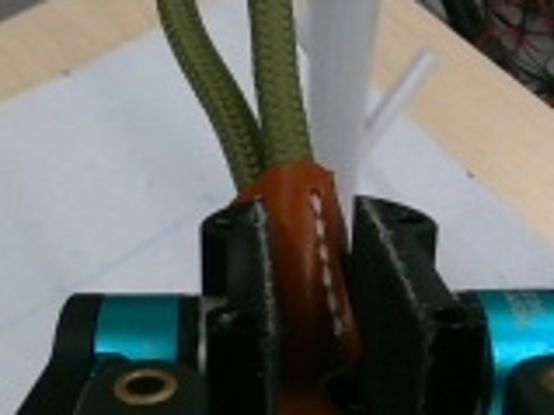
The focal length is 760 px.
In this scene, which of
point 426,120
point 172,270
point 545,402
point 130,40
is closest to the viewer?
point 545,402

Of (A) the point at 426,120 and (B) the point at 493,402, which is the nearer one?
(B) the point at 493,402

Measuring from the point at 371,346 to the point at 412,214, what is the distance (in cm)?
2.0

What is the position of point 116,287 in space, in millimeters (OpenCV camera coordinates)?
(-76, 38, 355)

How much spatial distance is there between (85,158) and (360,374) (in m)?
0.324

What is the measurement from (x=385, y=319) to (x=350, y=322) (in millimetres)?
16

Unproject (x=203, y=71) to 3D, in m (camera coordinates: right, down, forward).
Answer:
(-0.014, -0.025, 0.142)

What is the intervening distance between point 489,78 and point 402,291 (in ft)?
1.287

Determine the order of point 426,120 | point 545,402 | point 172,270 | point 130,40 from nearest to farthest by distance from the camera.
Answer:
1. point 545,402
2. point 172,270
3. point 426,120
4. point 130,40

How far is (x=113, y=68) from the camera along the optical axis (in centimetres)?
44.1

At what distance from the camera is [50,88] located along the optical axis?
0.433 metres

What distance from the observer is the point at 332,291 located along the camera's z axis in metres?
0.106

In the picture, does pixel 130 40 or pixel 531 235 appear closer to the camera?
pixel 531 235

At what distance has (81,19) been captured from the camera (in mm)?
494

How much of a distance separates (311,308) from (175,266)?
0.861 feet

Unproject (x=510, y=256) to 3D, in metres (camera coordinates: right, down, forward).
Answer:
(0.109, 0.023, 0.361)

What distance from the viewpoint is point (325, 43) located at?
0.220 meters

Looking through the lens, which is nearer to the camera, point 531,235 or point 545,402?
point 545,402

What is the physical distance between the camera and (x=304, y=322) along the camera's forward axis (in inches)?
4.10

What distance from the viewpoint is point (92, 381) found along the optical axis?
0.068 meters

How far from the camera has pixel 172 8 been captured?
14.7 cm

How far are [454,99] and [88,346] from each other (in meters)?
0.385

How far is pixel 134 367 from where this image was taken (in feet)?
0.230
